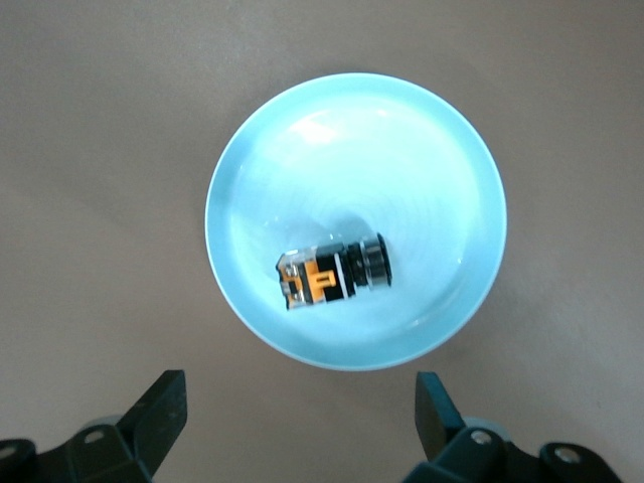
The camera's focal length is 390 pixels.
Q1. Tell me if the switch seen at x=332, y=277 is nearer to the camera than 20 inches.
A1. yes

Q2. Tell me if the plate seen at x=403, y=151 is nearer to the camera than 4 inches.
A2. no

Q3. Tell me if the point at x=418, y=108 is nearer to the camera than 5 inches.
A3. no

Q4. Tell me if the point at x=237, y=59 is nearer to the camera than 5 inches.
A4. no

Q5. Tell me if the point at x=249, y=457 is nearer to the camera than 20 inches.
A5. yes

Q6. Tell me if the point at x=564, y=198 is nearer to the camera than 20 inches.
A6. yes

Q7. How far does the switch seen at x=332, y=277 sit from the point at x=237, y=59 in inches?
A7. around 5.8 inches

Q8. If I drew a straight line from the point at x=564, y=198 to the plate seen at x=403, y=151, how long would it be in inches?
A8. around 4.4 inches

